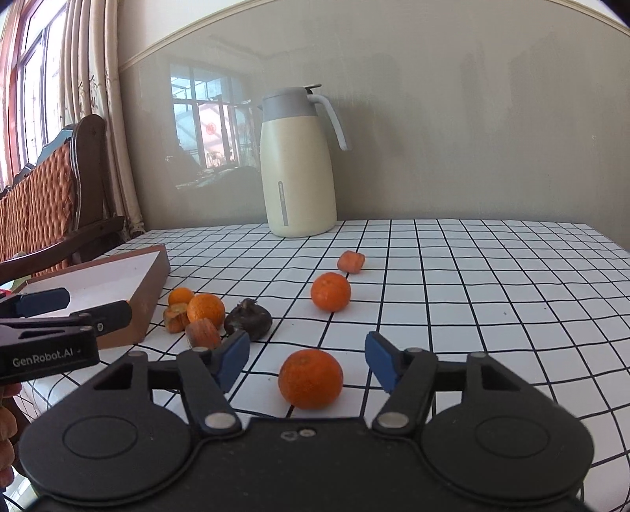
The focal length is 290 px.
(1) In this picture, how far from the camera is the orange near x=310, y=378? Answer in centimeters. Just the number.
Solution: 16.7
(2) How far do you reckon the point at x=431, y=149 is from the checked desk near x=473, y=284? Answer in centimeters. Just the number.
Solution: 33.5
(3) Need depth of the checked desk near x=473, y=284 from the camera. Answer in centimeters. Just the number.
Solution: 29.8
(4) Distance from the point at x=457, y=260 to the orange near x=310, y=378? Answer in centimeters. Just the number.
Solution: 28.8
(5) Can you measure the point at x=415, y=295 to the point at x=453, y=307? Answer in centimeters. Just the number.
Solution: 4.5
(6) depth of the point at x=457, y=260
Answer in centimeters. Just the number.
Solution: 36.0
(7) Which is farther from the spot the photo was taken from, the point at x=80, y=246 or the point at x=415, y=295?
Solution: point at x=80, y=246
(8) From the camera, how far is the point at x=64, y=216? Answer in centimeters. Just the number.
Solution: 61.6
